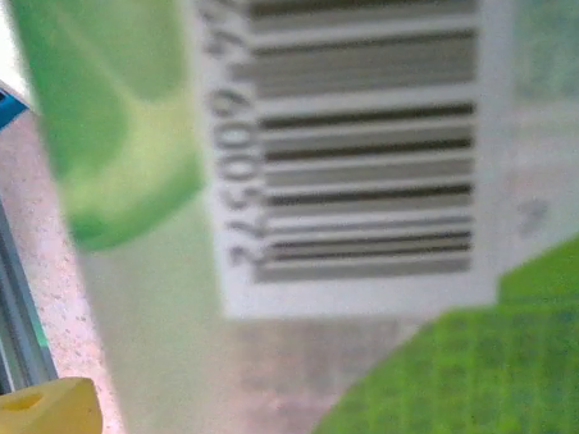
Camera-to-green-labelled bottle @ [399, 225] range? Depth: 5.1 cm.
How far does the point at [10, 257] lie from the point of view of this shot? It's 46.5 cm away.
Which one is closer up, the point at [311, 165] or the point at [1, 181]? The nearer one is the point at [311, 165].
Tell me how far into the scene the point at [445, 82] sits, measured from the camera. 4.7 cm from the camera.
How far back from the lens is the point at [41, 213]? I'd estimate 47.9 cm.
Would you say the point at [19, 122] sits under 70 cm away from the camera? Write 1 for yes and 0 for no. 1
